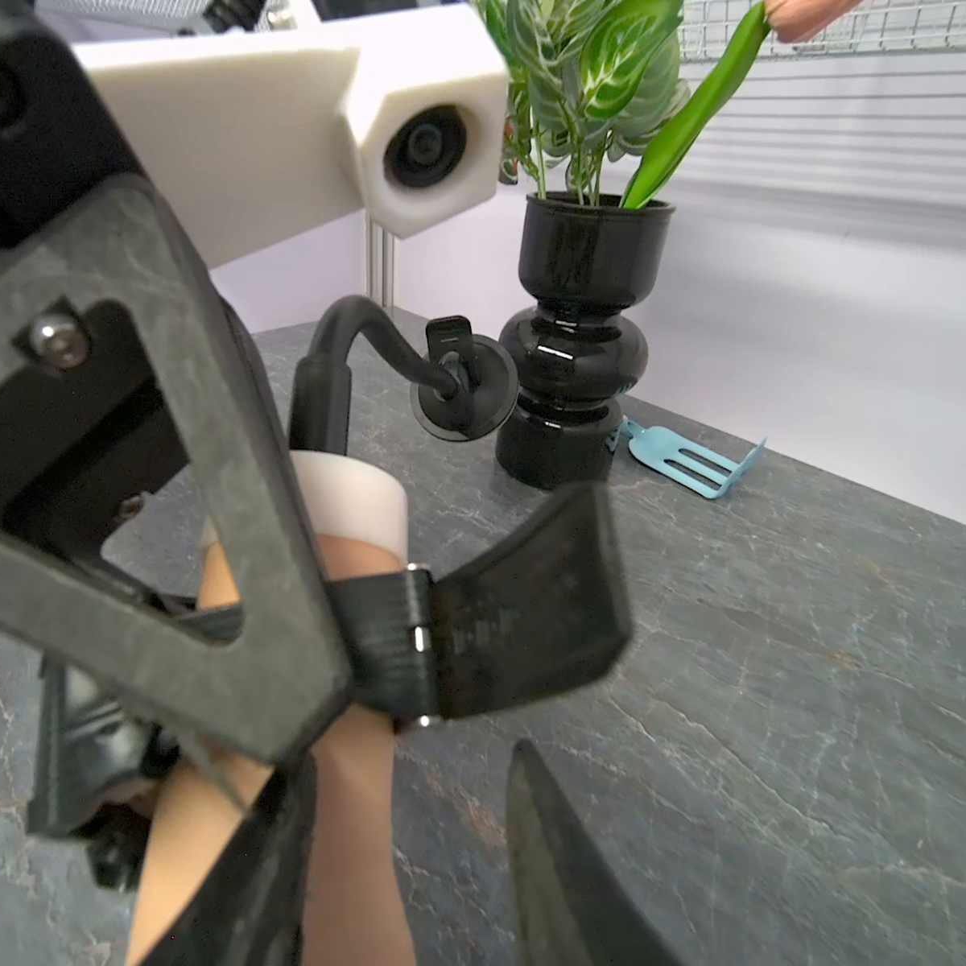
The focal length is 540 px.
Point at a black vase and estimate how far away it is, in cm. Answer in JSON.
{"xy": [575, 347], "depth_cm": 36.7}
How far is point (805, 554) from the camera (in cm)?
35.6
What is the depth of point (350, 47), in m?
0.081
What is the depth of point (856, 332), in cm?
42.7
